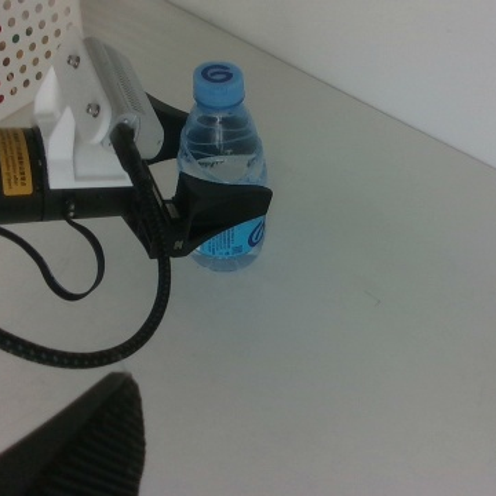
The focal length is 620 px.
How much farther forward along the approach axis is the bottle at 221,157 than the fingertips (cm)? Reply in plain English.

The forward offset of the bottle at 221,157 from the gripper's fingertips along the tool axis is 30.9 centimetres.

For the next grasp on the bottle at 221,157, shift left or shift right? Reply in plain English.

To grasp the bottle at 221,157, the jaws have to slide left.

